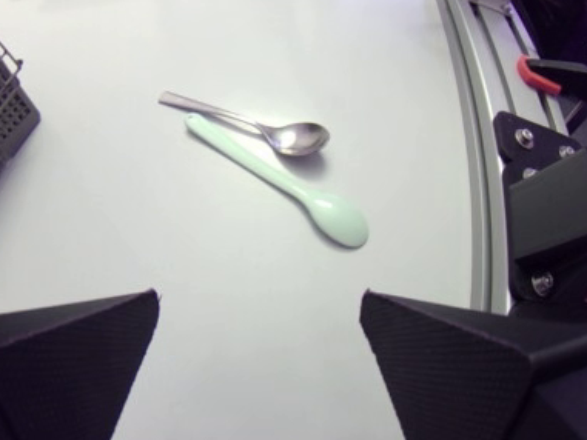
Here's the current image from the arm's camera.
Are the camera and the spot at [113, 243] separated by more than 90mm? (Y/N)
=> Y
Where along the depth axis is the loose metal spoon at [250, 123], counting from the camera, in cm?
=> approx. 22.3cm
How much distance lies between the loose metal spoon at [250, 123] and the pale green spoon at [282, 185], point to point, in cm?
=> approx. 5.1cm
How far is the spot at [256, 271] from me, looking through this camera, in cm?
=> approx. 18.8cm
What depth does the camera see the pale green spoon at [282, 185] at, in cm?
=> approx. 20.7cm
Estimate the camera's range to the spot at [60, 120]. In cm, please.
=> approx. 22.6cm
